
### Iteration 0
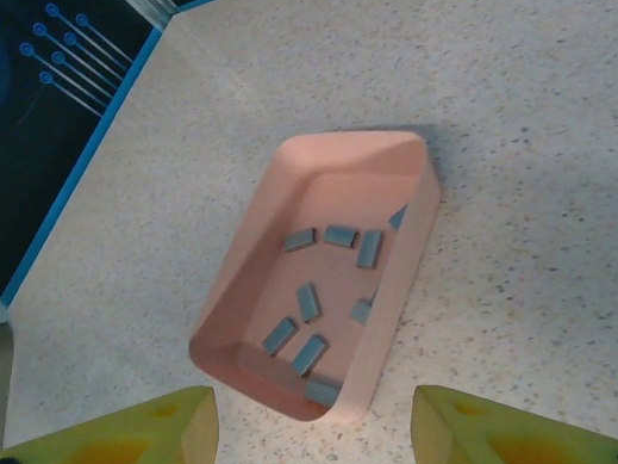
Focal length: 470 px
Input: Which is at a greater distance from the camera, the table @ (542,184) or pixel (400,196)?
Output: pixel (400,196)
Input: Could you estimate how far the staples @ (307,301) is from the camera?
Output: 12.6 inches
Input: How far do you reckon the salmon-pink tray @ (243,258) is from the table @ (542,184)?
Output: 7.9 inches
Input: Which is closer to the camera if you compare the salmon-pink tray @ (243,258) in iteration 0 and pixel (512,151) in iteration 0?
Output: pixel (512,151) in iteration 0
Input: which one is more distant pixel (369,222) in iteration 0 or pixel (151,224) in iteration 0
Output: pixel (151,224) in iteration 0

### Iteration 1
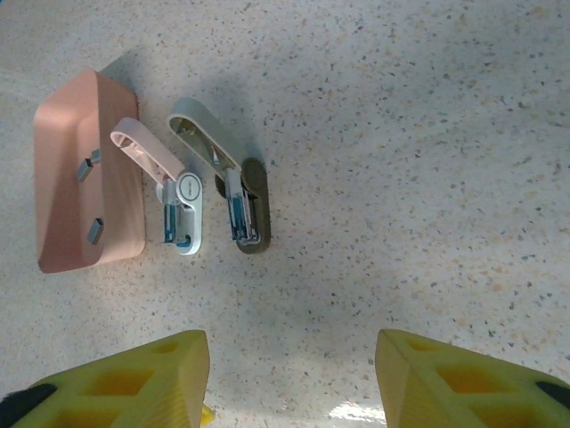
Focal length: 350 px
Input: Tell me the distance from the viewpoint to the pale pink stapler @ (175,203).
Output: 10.8 inches
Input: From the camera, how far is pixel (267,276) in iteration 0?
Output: 14.0 inches
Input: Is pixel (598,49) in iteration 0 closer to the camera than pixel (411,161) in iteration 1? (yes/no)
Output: no
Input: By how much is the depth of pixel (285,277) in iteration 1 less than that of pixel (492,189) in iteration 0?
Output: 1.8 inches
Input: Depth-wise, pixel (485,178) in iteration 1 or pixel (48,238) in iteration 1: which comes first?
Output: pixel (485,178) in iteration 1
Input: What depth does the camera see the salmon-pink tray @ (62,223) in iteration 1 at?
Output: 14.8 inches
